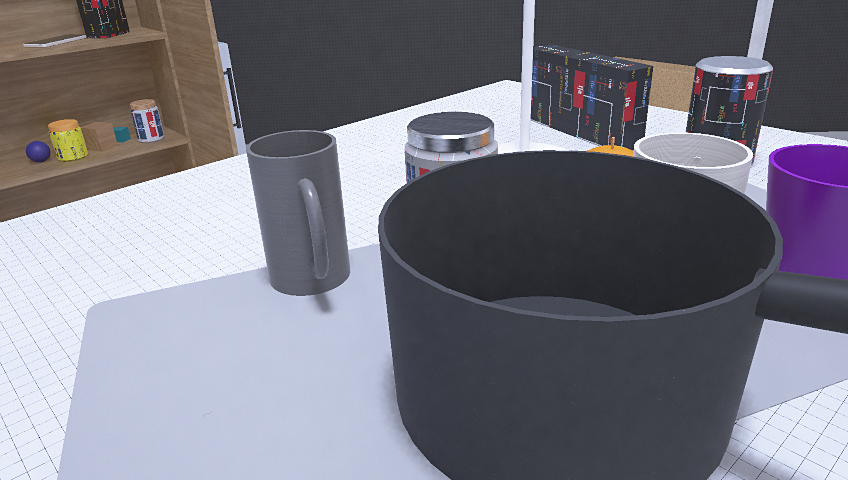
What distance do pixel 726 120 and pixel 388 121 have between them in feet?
1.47

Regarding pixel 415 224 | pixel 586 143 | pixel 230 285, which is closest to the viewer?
pixel 415 224

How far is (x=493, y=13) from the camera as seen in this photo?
3295 mm

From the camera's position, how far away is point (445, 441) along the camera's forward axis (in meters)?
0.31

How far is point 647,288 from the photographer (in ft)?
1.38

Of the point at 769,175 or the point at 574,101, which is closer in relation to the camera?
the point at 769,175

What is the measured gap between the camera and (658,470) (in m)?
0.28

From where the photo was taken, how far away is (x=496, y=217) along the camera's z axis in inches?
16.95

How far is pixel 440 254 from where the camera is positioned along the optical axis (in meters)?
0.42

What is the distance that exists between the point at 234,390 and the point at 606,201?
0.883 ft

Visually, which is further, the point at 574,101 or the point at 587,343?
the point at 574,101

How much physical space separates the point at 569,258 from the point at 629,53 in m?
3.23

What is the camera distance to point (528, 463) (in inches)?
11.17

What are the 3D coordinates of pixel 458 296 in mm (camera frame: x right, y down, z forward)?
(14, 23, 260)

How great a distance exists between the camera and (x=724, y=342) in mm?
260

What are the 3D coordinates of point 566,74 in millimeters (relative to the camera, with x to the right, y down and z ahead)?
(180, -209, 787)

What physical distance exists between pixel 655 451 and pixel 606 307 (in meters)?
0.18
